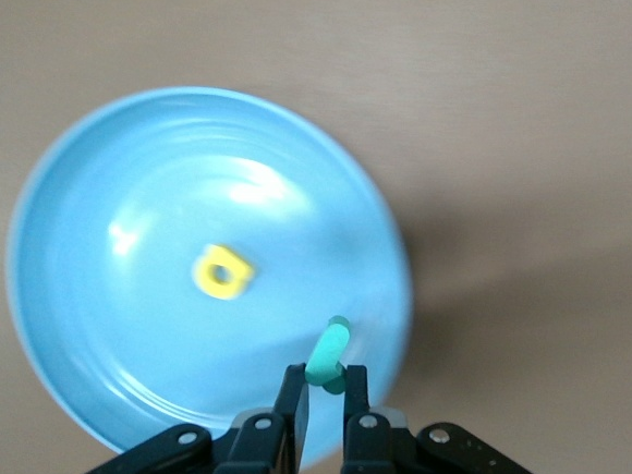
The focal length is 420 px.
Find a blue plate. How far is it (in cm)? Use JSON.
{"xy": [178, 171], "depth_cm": 21.6}
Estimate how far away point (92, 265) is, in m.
0.224
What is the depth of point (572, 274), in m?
0.213
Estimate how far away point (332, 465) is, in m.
0.238
